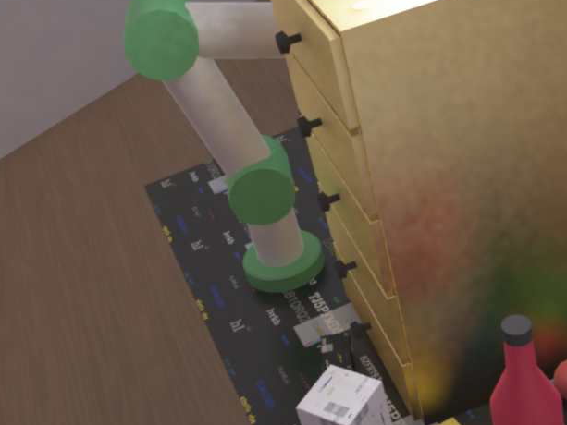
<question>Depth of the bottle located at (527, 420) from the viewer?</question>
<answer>0.94 meters</answer>
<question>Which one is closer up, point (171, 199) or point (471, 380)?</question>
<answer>Point (471, 380)</answer>
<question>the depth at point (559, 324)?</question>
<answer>1.18 meters</answer>
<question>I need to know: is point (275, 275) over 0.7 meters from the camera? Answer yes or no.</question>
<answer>Yes</answer>
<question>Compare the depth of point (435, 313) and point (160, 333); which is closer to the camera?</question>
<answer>Point (435, 313)</answer>
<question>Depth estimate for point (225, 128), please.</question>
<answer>1.38 meters</answer>
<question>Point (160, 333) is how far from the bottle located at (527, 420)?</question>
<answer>1.87 meters</answer>
